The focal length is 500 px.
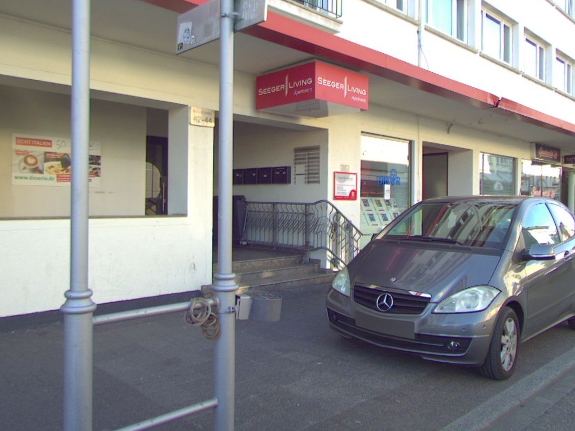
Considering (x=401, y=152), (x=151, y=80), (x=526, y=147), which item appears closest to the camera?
(x=151, y=80)

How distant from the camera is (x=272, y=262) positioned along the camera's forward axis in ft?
28.8

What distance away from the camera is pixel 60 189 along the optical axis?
7.55 metres

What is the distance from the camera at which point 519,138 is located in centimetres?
1535

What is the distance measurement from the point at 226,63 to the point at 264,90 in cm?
483

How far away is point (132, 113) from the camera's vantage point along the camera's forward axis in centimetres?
831

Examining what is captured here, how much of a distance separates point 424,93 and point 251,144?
3.57 metres

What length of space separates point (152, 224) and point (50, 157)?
2.27 m

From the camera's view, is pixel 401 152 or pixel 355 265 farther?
pixel 401 152

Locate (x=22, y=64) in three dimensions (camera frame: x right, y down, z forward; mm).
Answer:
(-2905, -1587, 5256)

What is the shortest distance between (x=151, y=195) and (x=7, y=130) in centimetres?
260

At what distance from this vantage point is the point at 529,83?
15.8 metres

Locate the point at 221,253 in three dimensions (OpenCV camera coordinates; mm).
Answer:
(-1217, 660, 9055)

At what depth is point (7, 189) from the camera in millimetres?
7006

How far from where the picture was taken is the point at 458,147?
13580 mm

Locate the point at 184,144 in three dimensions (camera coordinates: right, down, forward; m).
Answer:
(-1.46, -0.97, 6.92)

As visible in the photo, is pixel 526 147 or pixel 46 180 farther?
pixel 526 147

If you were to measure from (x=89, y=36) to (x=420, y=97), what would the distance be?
8.45 meters

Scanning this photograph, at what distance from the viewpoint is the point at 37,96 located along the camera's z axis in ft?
23.8

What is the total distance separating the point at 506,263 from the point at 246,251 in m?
5.49

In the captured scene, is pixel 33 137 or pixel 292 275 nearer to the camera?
pixel 33 137

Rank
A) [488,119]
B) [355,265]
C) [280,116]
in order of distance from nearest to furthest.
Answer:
1. [355,265]
2. [280,116]
3. [488,119]

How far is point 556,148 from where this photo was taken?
17431 millimetres
